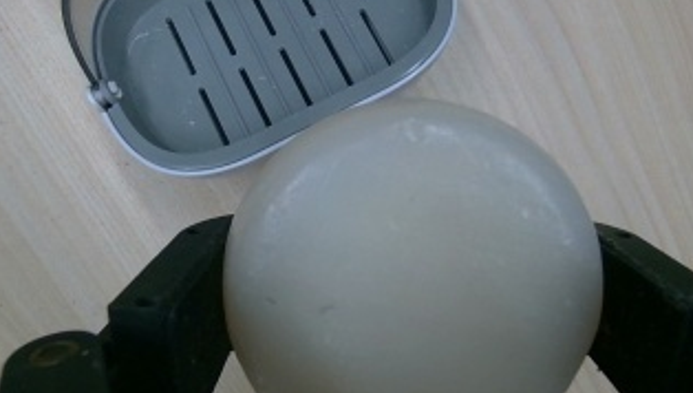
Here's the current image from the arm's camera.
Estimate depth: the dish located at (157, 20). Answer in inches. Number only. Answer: 7.5
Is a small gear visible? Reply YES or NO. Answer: NO
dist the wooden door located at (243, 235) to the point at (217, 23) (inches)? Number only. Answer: Not found
